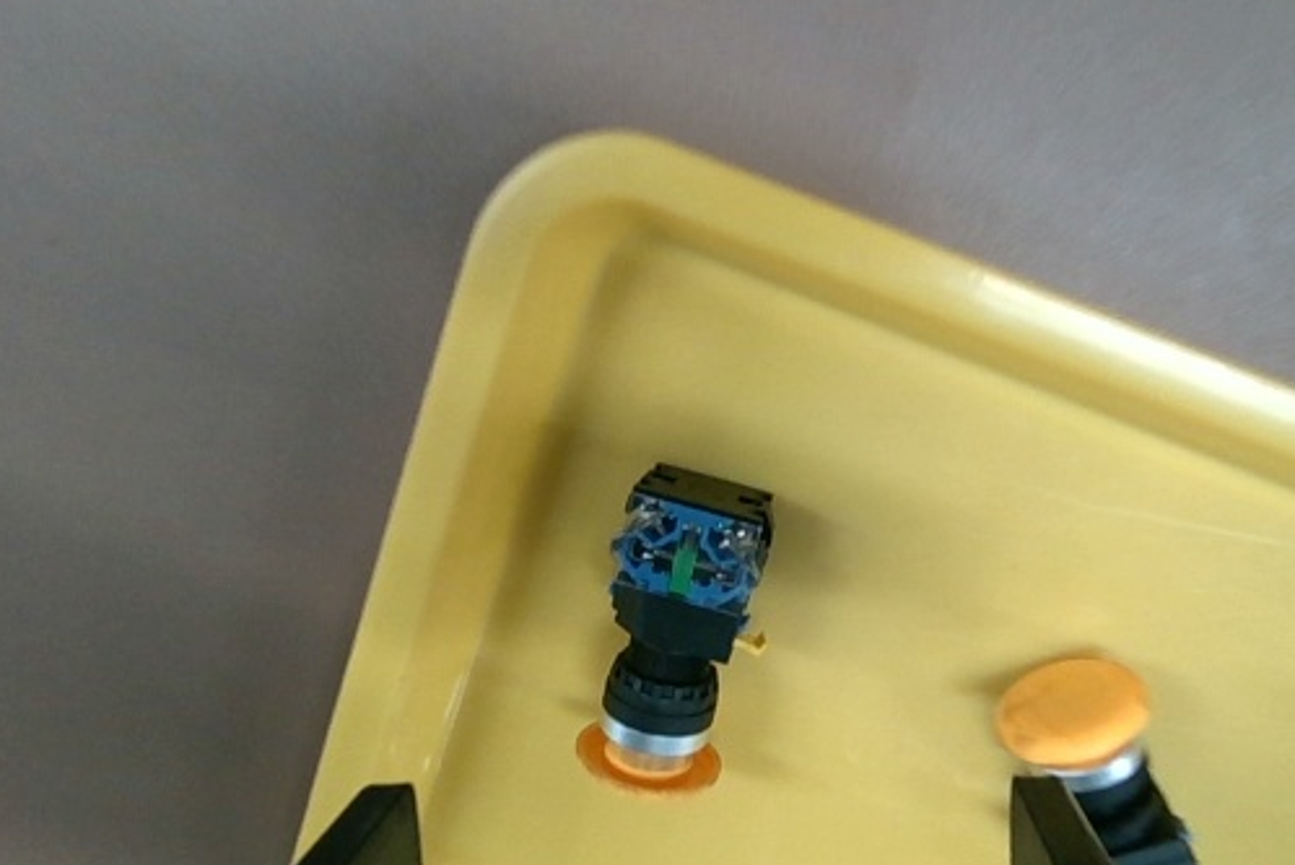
**Question:** What's the 3D distance the yellow-orange cap located at (1073, 713) to the yellow tray located at (1016, 479) in centimetres? Leave out the unit.
**Answer:** 5.9

**Question:** Width of the yellow-orange cap located at (1073, 713) please. I need it in centimetres. Leave out the unit.
**Answer:** 3.6

**Question:** At what distance from the camera does the yellow tray appear in centimetres? Leave out the unit.
**Answer:** 25.9

**Question:** how far away is the yellow-orange cap located at (1073, 713) from the camera in this shot
I need it in centimetres. Leave out the unit.
**Answer:** 24.2

